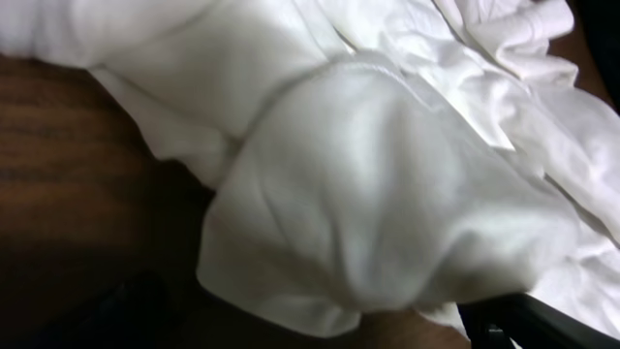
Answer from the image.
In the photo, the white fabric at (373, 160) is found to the right of the gripper.
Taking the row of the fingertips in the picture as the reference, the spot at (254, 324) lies below it.
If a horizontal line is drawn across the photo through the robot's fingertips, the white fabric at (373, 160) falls above it.
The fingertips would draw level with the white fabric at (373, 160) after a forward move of 9 millimeters.
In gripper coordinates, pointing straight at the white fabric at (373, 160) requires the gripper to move up.
